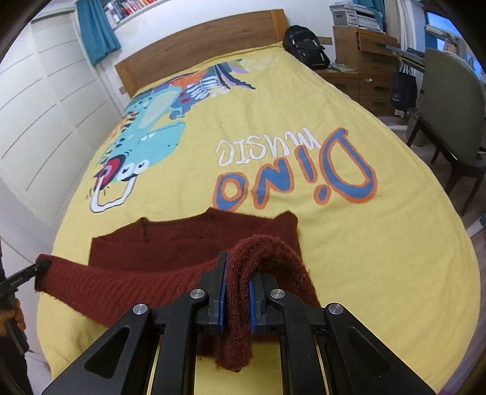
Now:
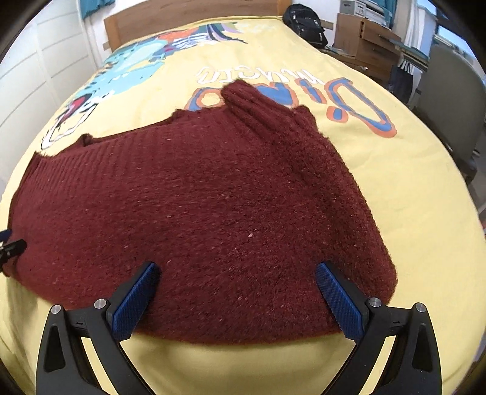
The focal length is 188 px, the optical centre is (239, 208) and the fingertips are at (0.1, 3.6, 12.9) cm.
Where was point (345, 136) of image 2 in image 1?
[324, 215]
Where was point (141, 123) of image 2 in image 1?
[184, 212]
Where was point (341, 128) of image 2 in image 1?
[321, 210]
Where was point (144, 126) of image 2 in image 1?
[188, 217]
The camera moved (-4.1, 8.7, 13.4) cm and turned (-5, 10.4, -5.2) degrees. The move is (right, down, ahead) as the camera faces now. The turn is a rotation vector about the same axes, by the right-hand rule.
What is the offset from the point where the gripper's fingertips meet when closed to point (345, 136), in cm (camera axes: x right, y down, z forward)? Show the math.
Same point in image 1: (324, 215)
Lens distortion: too large to triangulate
Depth by eye ~ 19.4 cm
Right of the camera ~ 13.2 cm
Down from the camera ~ -8.9 cm
Offset = (right, down, depth) - fingertips = (13.2, -8.9, 19.4) - (0.1, 3.6, 12.9) = (13.1, -12.5, 6.5) cm
Would closing now pinch that exact spot? no
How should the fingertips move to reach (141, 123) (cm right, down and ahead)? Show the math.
Same point in image 1: (184, 212)
Lens distortion: too large to triangulate
Depth by eye ~ 22.8 cm
Right of the camera ~ -14.3 cm
Down from the camera ~ -12.4 cm
Offset = (right, down, depth) - fingertips = (-14.3, -12.4, 22.8) - (0.1, 3.6, 12.9) = (-14.4, -16.0, 9.9) cm
Would closing now pinch that exact spot? no
